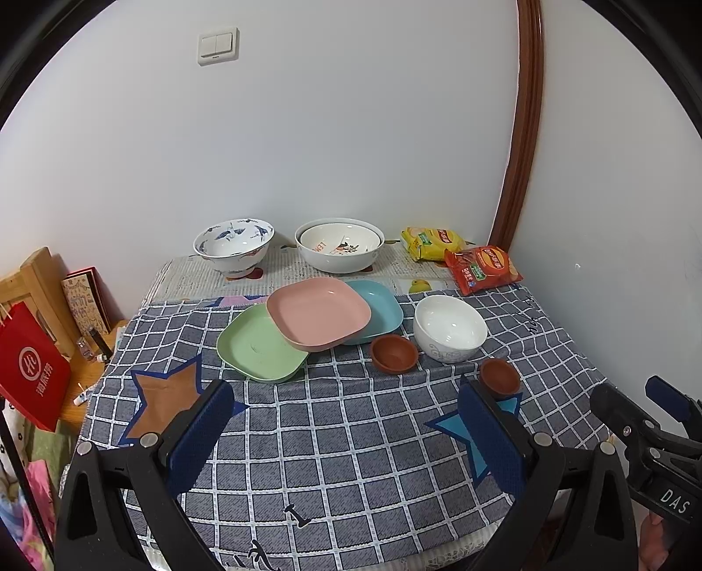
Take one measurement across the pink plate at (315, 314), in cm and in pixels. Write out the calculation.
True size ≈ 13.4 cm
Opposite edges: (281, 331), (354, 290)
Size in the image = √((354 − 281)² + (331 − 290)²) = 84 px
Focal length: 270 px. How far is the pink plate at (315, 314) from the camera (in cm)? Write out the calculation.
Depth = focal length × true size / size in the image = 270 × 13.4 / 84 = 43.1 cm
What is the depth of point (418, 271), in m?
0.609
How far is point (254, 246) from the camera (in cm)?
60.3
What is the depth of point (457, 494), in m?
0.244
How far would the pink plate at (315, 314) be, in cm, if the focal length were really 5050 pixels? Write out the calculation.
Depth = focal length × true size / size in the image = 5050 × 13.4 / 84 = 805.6 cm
